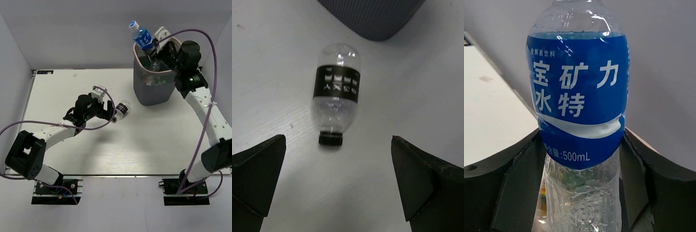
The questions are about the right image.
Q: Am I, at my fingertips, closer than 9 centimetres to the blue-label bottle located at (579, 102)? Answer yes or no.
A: yes
